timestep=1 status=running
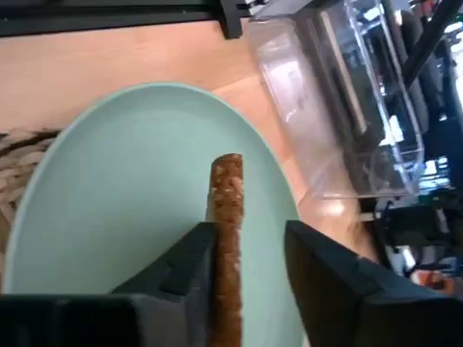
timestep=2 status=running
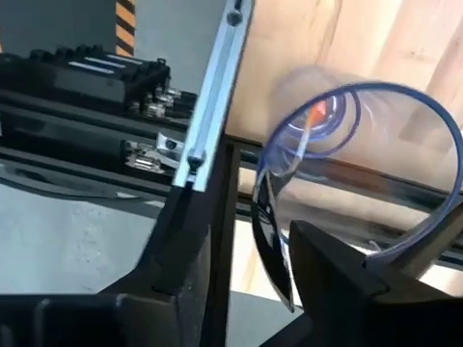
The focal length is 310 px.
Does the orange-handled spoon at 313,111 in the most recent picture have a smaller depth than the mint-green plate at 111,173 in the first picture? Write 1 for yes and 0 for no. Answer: 0
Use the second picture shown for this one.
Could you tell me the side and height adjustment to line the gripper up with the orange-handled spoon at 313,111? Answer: right by 0.065m / up by 0.014m
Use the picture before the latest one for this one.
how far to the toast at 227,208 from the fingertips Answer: around 0.015m
